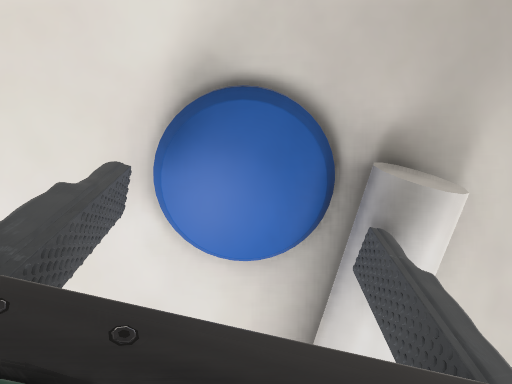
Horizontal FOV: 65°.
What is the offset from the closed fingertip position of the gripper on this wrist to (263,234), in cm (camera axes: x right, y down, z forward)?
(0.8, 1.1, 4.1)

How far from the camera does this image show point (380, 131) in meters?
0.230

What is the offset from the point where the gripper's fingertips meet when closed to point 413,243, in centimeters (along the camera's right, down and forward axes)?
(8.2, 1.2, 1.3)

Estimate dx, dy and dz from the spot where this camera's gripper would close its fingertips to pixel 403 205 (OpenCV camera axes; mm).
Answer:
(76, -6, 10)

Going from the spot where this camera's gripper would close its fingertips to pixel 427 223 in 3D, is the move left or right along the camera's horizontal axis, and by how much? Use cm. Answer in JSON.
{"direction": "right", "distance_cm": 8.7}

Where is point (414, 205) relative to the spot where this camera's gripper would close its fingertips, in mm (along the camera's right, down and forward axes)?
(81, -6, 8)

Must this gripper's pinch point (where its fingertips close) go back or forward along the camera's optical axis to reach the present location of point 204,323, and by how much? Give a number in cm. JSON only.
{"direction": "back", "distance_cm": 11.3}

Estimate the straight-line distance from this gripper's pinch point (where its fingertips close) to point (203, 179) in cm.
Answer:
4.2

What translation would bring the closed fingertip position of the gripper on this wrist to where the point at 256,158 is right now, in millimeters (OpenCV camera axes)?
(4, -31, 25)

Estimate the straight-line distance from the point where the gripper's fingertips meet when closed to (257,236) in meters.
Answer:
0.044

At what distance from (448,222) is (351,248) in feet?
0.167

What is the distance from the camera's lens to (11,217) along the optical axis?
4.30 inches

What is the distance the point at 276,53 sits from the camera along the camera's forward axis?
216 mm

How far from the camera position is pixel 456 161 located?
0.236 m

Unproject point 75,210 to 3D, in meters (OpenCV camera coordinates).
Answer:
(-0.056, 0.006, 0.123)

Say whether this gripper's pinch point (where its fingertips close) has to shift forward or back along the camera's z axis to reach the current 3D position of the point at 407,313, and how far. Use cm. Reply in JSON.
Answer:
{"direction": "back", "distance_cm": 5.1}

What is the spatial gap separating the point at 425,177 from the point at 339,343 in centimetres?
10.3

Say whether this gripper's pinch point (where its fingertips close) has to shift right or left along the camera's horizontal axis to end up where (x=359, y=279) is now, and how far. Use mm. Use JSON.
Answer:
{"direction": "right", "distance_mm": 51}

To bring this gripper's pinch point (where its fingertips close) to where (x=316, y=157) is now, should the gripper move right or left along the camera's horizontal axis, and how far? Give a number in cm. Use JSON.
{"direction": "right", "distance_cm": 3.7}

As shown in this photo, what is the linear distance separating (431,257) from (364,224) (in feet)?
0.119
